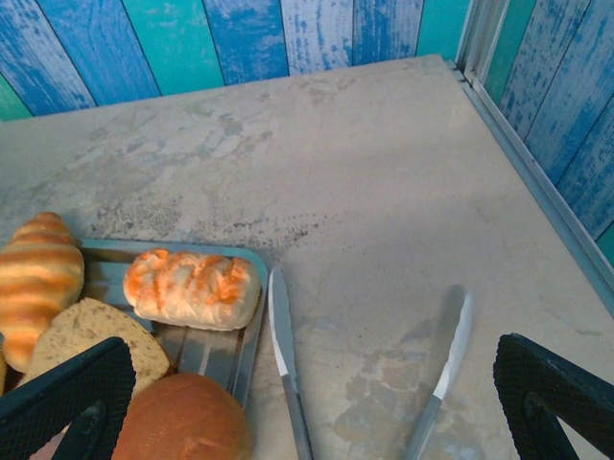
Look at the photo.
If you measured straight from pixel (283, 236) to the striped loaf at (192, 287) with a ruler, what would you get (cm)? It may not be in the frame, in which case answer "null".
11.4 centimetres.

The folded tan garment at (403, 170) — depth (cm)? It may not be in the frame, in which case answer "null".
null

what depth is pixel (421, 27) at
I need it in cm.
52.3 centimetres.

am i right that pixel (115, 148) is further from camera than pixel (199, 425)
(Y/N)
Y.

